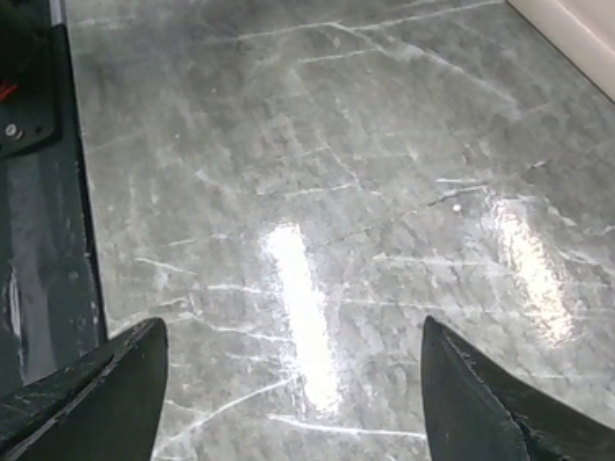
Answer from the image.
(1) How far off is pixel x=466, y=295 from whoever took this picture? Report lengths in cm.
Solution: 38.1 cm
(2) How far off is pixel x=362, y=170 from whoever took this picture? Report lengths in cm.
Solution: 43.0 cm
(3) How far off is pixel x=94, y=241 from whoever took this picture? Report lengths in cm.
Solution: 48.2 cm
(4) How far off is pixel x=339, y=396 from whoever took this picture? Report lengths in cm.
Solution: 38.4 cm
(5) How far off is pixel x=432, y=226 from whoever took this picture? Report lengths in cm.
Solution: 40.2 cm
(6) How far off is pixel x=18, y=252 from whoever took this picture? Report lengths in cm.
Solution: 49.4 cm
